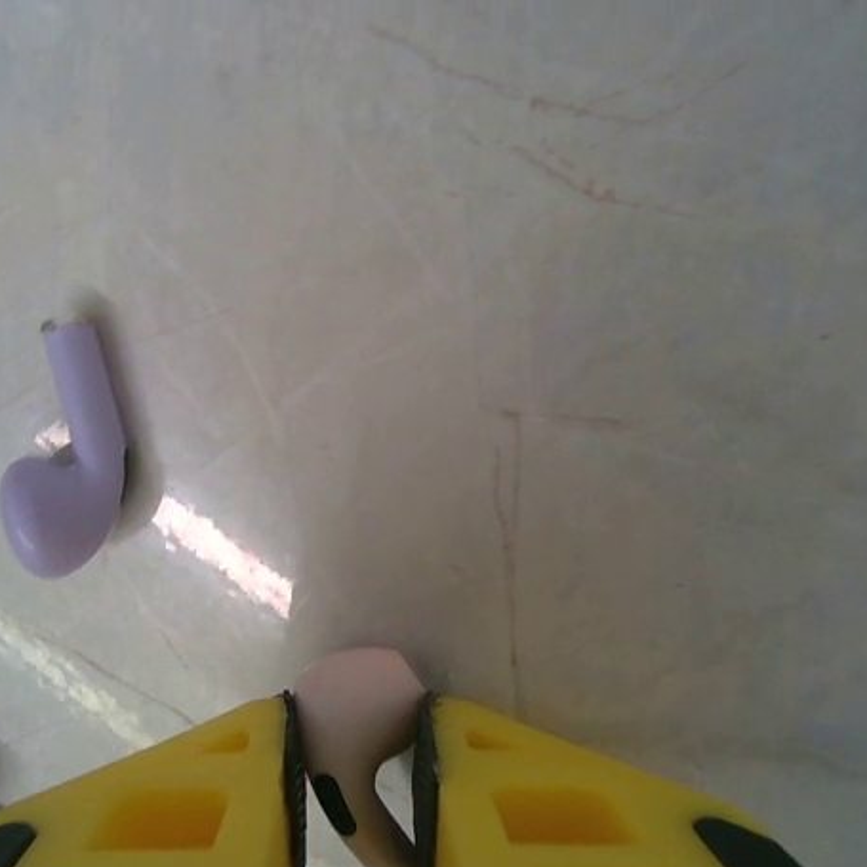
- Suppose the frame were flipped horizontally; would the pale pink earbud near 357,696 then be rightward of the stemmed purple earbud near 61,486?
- No
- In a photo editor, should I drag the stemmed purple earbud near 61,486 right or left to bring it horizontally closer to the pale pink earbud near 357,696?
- Right
